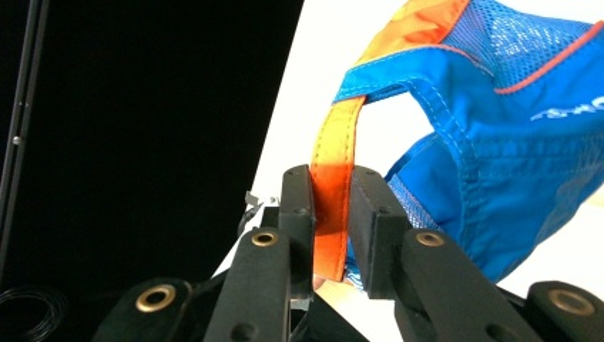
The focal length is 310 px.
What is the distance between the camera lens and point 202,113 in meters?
1.170

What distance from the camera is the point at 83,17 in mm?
879

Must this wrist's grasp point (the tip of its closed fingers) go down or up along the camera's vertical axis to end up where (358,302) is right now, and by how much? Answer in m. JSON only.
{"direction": "down", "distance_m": 0.175}

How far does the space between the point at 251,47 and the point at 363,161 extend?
0.913 meters

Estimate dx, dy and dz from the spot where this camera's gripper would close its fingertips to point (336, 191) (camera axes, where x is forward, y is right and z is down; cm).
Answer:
(0.2, 0.4, 0.1)

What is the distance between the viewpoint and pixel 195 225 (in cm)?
133.4

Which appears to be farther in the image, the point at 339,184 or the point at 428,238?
the point at 339,184

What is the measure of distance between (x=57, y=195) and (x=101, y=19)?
0.568m

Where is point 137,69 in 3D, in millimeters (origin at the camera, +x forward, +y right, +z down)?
(994, -529, -328)

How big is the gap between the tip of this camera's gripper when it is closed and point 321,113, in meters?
0.430

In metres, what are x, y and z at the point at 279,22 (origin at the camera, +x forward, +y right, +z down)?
(1.216, -0.085, -0.585)

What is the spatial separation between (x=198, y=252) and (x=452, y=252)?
1.461m

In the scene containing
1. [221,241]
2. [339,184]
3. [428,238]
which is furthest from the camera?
[221,241]

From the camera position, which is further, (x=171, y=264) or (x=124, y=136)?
(x=171, y=264)

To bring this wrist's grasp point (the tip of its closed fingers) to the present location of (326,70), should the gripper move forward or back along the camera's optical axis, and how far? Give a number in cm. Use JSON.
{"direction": "forward", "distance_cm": 41.9}

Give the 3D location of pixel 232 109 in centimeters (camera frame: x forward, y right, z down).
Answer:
(123.3, -27.3, -24.5)

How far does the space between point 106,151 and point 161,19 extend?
0.470 meters

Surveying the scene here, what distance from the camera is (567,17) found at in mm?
288

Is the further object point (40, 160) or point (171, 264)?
point (171, 264)

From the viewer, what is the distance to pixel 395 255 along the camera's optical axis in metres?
0.077

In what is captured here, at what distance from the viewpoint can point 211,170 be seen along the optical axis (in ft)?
4.208

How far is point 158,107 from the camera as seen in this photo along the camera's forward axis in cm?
107.1

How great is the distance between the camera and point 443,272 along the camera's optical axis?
60 mm

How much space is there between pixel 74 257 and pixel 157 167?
0.422m

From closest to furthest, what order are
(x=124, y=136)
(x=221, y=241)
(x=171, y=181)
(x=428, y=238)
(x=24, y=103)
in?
(x=428, y=238) → (x=24, y=103) → (x=124, y=136) → (x=171, y=181) → (x=221, y=241)

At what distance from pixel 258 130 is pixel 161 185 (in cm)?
44.8

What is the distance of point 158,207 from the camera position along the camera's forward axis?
1.208m
